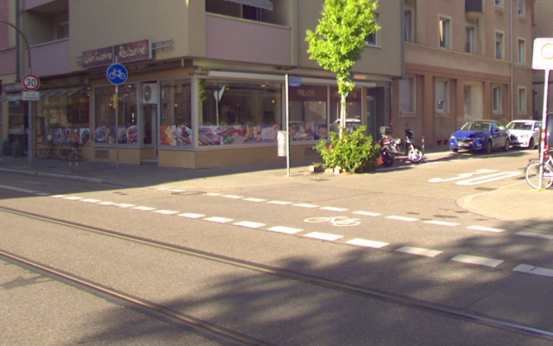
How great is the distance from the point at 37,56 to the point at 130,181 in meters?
11.3

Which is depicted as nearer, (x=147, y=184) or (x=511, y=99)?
(x=147, y=184)

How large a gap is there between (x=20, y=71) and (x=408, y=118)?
17.3 metres

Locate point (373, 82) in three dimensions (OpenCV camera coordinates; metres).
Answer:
(4.20, -3.77, 23.89)

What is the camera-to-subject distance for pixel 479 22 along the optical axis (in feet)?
104

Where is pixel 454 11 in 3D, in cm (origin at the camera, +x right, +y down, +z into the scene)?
(953, -841, 2911)

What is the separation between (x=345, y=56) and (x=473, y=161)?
7146mm

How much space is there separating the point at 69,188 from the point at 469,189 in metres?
9.83

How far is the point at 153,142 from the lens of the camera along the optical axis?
20.0 metres

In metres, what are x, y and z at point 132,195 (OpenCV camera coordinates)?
(-3.09, 0.44, 12.56)

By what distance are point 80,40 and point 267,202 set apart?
43.0 feet

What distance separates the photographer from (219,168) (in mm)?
18139

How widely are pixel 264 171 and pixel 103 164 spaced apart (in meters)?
7.02

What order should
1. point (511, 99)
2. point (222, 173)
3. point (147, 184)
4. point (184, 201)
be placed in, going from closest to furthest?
point (184, 201) → point (147, 184) → point (222, 173) → point (511, 99)

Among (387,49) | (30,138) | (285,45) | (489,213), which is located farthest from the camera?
(30,138)

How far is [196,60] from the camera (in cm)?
1720

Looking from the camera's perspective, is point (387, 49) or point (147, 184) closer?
point (147, 184)

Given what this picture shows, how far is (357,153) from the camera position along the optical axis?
16.6 meters

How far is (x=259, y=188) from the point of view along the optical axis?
1323 cm

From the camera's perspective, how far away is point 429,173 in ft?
56.1

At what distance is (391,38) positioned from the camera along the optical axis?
77.4 ft

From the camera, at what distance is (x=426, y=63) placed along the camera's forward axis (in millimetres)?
27254
